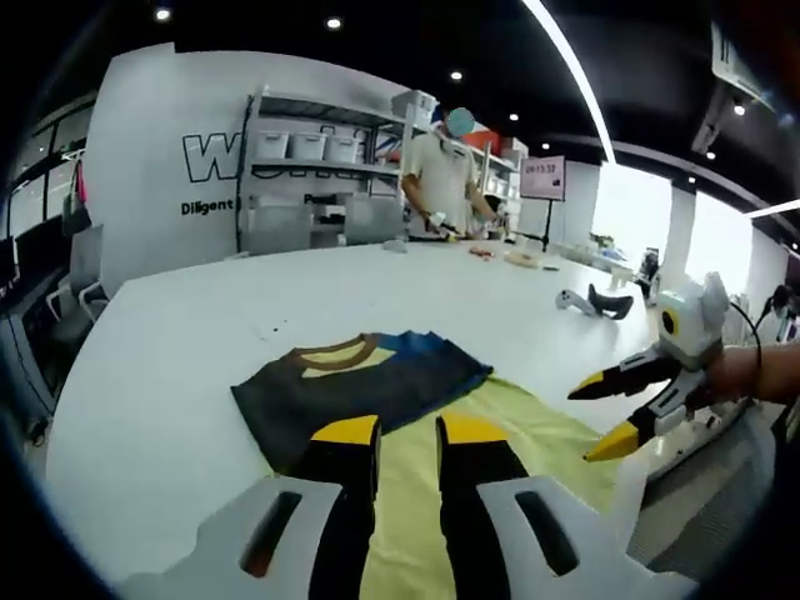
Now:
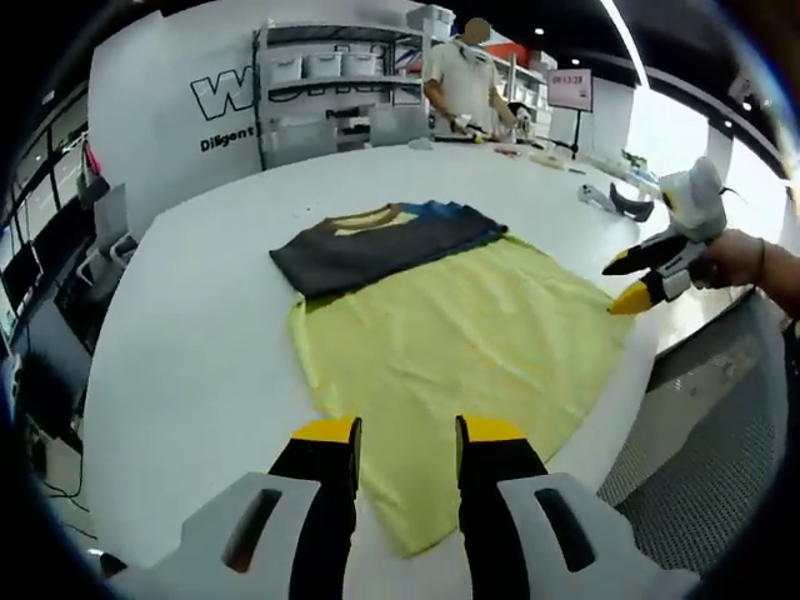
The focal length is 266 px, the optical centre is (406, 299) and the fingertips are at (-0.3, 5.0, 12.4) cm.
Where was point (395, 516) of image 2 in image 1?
out of view
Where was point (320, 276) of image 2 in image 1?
[288, 437]
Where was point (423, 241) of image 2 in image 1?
[401, 394]
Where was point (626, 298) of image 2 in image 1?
[613, 444]
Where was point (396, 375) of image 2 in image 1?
[382, 563]
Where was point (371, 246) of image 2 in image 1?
[345, 399]
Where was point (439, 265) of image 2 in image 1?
[419, 426]
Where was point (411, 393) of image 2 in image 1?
[399, 580]
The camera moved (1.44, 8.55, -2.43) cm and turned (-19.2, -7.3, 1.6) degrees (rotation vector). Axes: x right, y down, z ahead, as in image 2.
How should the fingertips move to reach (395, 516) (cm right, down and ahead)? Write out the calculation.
Match in image 1: out of view, so can't triangulate
Depth ≈ 12.5 cm
Right of the camera ≈ -0.7 cm
Down from the camera ≈ 13.6 cm
Offset = (right, down, depth) − fingertips = (-0.7, 13.6, 12.5) − (-0.3, 5.0, 12.4) = (-0.4, 8.6, 0.1) cm
Between the fingers? no
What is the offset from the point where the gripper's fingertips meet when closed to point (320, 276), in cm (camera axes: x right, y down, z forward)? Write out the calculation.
Match in image 1: (288, 437)
Lens distortion: too large to triangulate
Depth ≈ 29.0 cm
Right of the camera ≈ -9.7 cm
Down from the camera ≈ -2.6 cm
Offset = (right, down, depth) − fingertips = (-9.7, -2.6, 29.0) − (-0.3, 5.0, 12.4) = (-9.4, -7.6, 16.6) cm
Between the fingers? no
